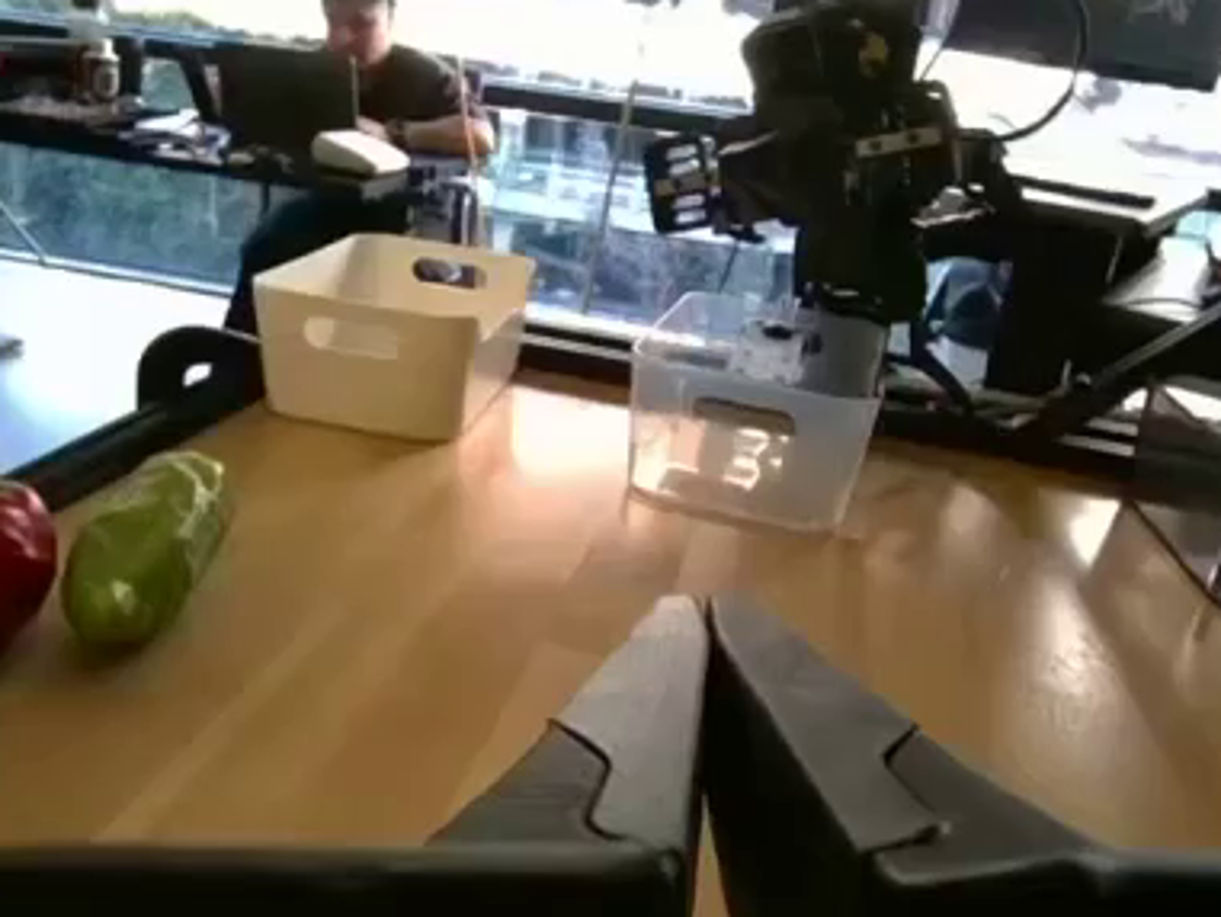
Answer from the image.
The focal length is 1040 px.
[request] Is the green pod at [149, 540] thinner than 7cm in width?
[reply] Yep.
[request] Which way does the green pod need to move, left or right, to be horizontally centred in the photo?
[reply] right
